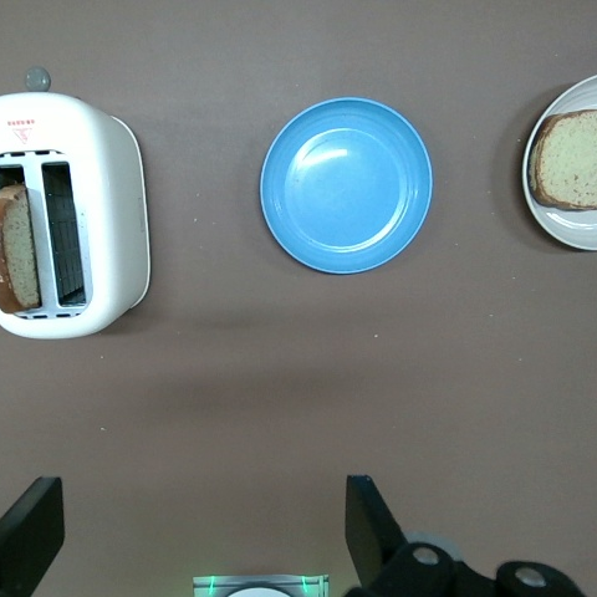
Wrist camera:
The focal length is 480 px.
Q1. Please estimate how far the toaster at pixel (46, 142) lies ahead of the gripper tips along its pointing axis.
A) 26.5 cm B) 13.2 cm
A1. A

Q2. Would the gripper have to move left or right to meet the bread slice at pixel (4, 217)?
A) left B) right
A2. A

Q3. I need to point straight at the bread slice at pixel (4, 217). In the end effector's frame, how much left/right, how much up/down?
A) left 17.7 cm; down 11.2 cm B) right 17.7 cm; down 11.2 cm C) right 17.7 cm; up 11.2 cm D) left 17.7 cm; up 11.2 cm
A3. D

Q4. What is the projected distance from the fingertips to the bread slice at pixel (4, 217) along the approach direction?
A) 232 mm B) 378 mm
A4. A

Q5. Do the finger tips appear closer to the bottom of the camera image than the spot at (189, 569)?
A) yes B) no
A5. B

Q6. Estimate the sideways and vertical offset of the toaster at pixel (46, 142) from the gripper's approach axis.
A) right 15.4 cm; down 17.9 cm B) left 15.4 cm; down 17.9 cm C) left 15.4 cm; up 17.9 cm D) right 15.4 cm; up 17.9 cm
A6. C

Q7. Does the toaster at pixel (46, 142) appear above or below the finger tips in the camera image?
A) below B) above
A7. B

